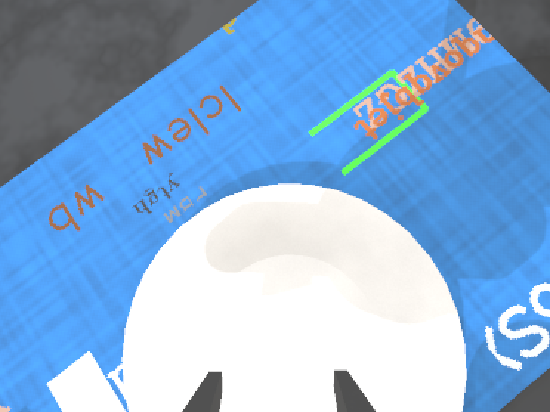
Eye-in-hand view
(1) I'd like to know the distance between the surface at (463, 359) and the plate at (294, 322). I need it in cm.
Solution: 8.0
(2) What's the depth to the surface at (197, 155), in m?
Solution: 0.234
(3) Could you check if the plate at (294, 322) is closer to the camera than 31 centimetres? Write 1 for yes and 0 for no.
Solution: 1
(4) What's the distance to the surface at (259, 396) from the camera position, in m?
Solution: 0.208
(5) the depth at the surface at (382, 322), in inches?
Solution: 8.2
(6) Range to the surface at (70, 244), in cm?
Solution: 23.2
